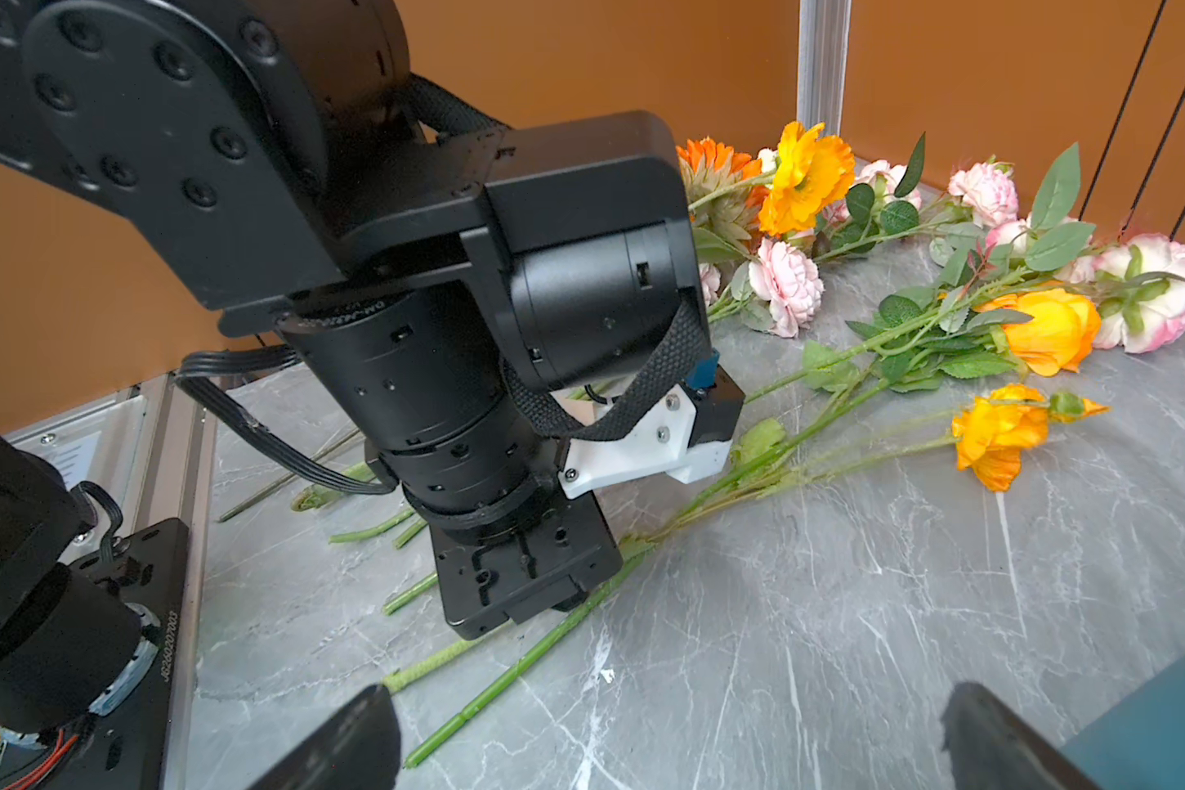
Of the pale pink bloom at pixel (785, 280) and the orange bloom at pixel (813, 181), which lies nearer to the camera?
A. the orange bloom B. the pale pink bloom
A
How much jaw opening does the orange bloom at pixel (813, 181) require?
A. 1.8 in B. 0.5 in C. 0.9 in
A
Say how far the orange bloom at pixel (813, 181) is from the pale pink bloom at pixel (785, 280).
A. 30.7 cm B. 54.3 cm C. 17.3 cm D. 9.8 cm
D
